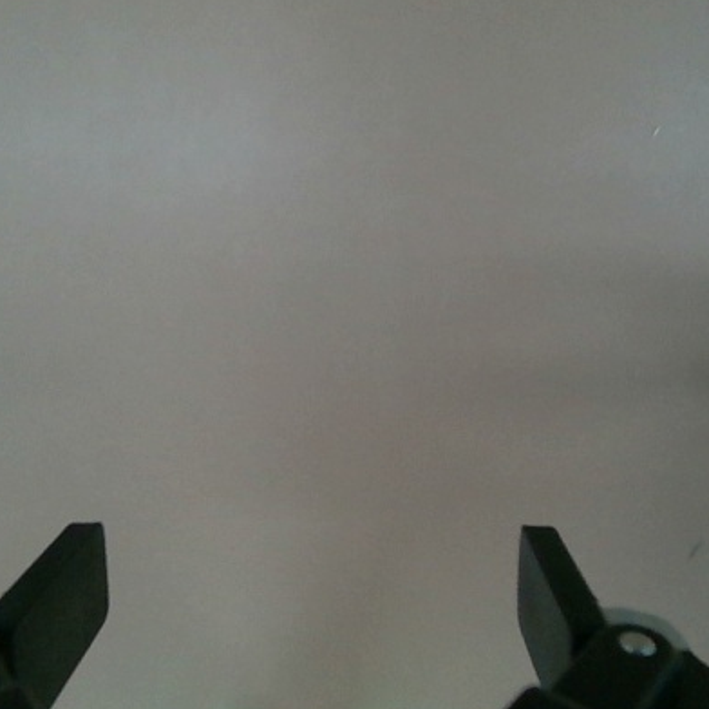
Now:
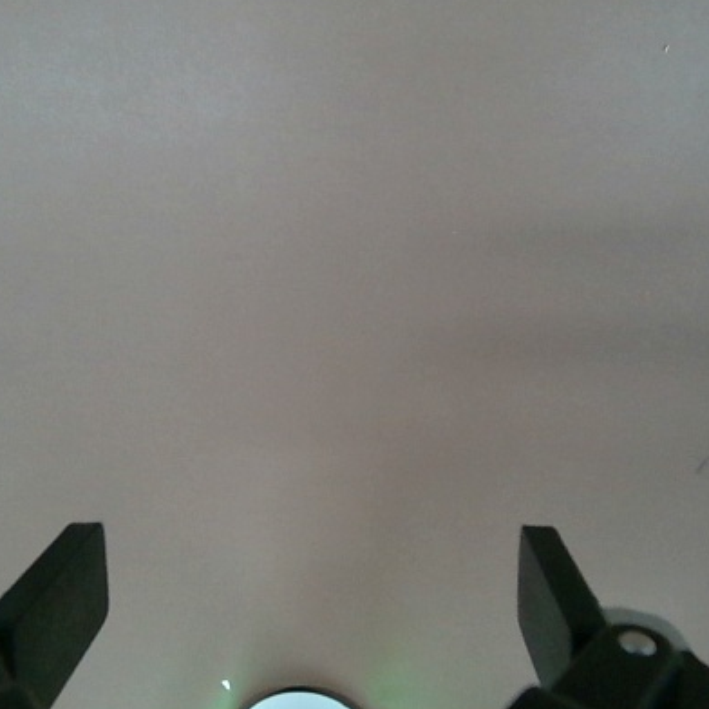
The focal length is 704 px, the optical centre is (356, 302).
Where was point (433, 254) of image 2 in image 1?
[420, 323]
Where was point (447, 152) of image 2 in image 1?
[436, 225]
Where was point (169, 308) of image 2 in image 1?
[161, 365]
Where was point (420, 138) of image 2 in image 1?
[410, 210]
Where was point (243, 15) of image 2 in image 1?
[243, 89]
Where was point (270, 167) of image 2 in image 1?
[264, 233]
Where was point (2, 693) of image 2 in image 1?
on the gripper
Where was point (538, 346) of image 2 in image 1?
[523, 419]
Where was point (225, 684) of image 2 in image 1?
out of view
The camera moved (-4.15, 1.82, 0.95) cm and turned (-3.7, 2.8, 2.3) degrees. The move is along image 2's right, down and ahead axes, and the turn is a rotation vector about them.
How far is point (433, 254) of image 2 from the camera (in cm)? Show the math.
Same point in image 1: (420, 323)
Lens distortion: small
Corrected for the turn = (420, 323) rotated by (3.7, -2.8, -2.3) degrees = (385, 276)
Shift in x = 385 − 433 = -48 px
Pixels from centre = 385 − 356 = 29 px
Depth = (focal length × move right − pixels from centre × move ahead) / shift = (704 × (-4.15) − 29 × 0.95) / (-48) = (-2921.6 − 27.55) / (-48) = -2949.15 / (-48) = 61.4 cm
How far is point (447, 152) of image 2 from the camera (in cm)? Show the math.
Same point in image 1: (436, 225)
Lens distortion: small
Corrected for the turn = (436, 225) rotated by (3.7, -2.8, -2.3) degrees = (398, 177)
Shift in x = 398 − 447 = -49 px
Pixels from centre = 398 − 356 = 42 px
Depth = (focal length × move right − pixels from centre × move ahead) / shift = (704 × (-4.15) − 42 × 0.95) / (-49) = (-2921.6 − 39.9) / (-49) = -2961.5 / (-49) = 60.4 cm
